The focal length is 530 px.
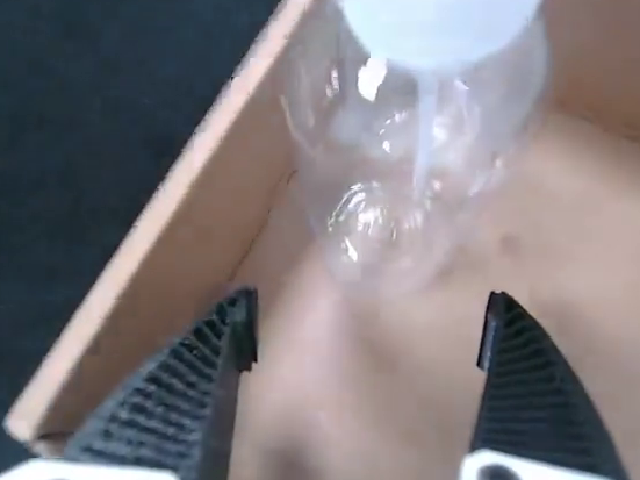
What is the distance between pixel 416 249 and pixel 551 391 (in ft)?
0.252

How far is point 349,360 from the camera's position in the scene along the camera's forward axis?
0.158 meters

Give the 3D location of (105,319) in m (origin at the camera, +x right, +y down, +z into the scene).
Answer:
(-0.044, 0.016, 0.109)

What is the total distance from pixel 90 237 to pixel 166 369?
0.088 meters

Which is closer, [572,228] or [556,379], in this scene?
[556,379]

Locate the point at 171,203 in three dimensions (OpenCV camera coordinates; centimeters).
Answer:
(-3.3, -0.8, 11.6)

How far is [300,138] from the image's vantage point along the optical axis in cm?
15.9

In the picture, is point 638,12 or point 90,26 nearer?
point 638,12

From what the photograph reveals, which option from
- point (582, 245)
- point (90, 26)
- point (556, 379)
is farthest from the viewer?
point (90, 26)

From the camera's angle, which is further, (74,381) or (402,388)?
(402,388)

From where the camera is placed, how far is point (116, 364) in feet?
0.393

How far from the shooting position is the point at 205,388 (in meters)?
0.098

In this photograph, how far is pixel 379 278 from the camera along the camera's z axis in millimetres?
165

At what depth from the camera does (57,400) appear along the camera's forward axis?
106mm

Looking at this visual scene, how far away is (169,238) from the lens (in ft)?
0.387

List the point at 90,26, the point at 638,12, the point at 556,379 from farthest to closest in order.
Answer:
the point at 90,26 → the point at 638,12 → the point at 556,379

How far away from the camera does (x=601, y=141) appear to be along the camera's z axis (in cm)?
17.1

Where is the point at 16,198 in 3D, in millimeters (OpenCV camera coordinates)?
(-102, -14, 178)

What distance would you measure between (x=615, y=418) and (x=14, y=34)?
0.783ft

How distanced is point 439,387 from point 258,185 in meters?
0.079

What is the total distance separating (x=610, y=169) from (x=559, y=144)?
17mm

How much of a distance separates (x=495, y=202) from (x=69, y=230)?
139 mm

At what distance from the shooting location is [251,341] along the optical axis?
12.0cm
